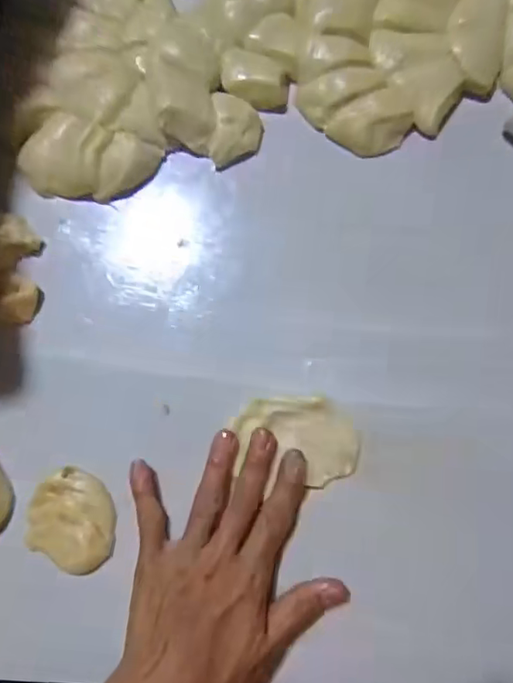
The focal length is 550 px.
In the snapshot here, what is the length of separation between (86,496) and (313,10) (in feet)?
1.221

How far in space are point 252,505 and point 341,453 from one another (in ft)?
0.218

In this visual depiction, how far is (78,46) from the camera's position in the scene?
1.309 ft

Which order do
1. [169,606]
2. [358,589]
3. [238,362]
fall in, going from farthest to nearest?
[238,362] → [358,589] → [169,606]

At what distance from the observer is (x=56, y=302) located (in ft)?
1.279

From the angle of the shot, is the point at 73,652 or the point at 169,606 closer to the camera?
the point at 169,606

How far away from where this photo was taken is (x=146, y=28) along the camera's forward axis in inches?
15.72

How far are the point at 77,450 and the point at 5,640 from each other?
5.09 inches

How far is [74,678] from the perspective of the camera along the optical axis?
0.364 metres

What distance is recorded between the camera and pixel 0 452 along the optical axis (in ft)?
1.202

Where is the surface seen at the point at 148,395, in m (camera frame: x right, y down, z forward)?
(-0.087, 0.044, 0.438)

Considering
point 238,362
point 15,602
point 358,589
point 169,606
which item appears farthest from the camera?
point 238,362

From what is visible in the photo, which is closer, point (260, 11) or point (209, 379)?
point (260, 11)

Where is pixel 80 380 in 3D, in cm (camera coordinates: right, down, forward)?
(-13.0, 2.9, 40.4)

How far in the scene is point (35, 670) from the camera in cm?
36.1

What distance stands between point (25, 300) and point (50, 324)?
2.3 cm

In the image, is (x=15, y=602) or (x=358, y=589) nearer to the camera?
(x=15, y=602)

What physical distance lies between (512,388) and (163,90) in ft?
1.102

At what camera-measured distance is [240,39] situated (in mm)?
393

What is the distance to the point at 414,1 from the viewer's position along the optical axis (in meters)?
0.392

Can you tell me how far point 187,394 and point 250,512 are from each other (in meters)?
0.140

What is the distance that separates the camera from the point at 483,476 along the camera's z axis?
0.410 metres

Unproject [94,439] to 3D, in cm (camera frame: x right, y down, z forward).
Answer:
(-12.1, 7.4, 40.8)
